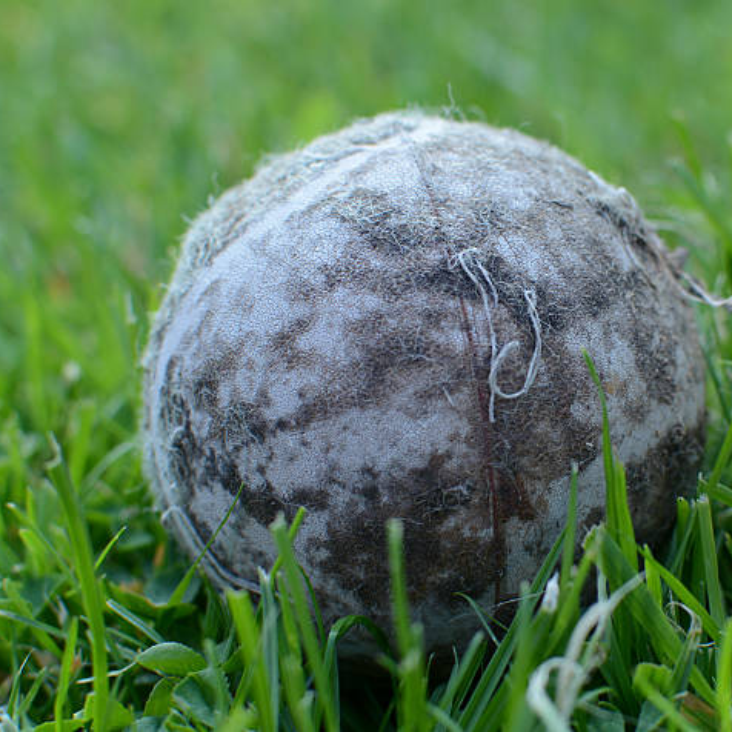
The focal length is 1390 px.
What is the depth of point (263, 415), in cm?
15.9
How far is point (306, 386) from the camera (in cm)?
15.7
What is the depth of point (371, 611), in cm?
16.0
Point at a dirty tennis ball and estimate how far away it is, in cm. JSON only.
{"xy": [415, 366], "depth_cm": 15.5}
